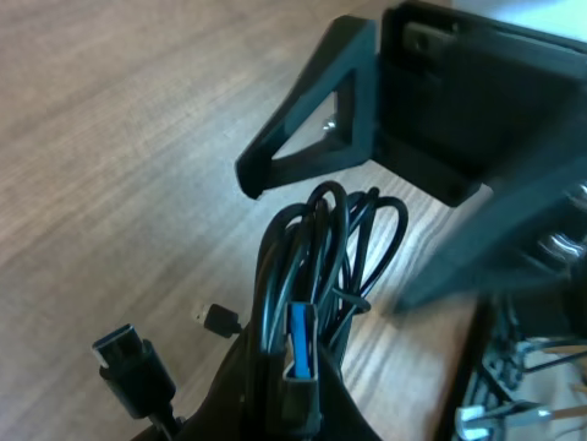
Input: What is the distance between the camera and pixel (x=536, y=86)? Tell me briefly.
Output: 122 mm.
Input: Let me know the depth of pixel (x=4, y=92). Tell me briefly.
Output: Depth: 231 mm.
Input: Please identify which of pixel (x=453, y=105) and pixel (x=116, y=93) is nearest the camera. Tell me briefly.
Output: Pixel (x=453, y=105) is closest.
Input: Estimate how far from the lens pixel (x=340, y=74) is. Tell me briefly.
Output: It's 154 mm away.
